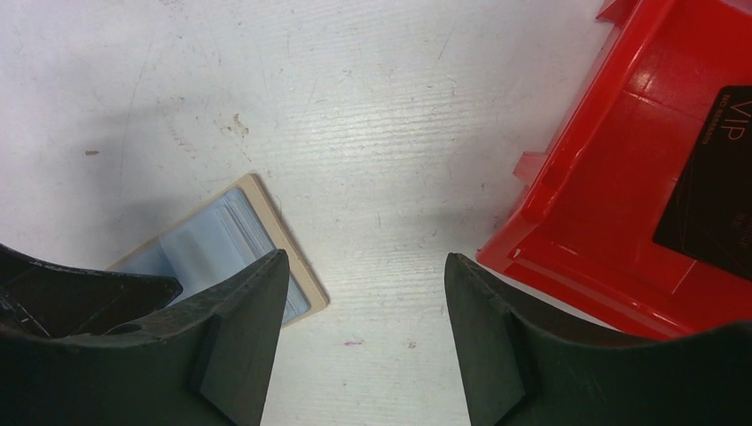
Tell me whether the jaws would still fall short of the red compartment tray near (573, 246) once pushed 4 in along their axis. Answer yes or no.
No
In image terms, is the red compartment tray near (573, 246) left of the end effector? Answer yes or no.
No
